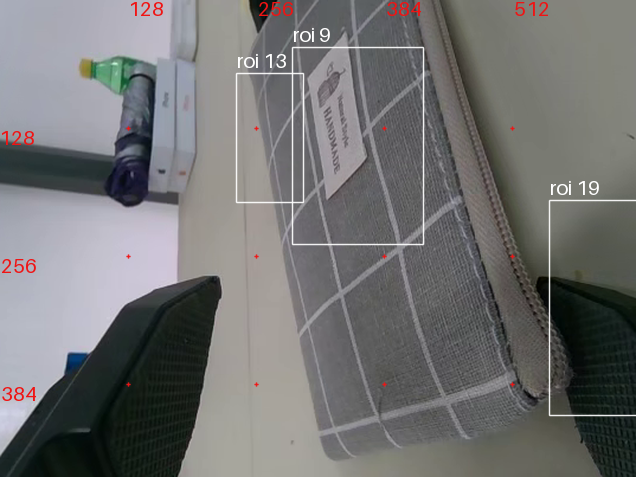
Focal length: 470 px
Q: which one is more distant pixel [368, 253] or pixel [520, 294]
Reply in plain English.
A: That would be pixel [368, 253].
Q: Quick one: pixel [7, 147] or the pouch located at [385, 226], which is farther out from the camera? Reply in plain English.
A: Pixel [7, 147] is farther.
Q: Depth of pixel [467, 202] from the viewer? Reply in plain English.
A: 10.6 centimetres from the camera.
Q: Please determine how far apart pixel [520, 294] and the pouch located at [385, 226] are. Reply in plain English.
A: Approximately 4.8 centimetres.
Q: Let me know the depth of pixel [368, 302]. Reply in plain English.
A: 14.2 centimetres or so.
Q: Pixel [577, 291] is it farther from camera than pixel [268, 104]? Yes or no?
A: no
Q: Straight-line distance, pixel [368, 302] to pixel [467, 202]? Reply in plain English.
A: Roughly 4.9 centimetres.
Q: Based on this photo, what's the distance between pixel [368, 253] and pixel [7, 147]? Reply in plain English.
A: Close to 89.9 centimetres.
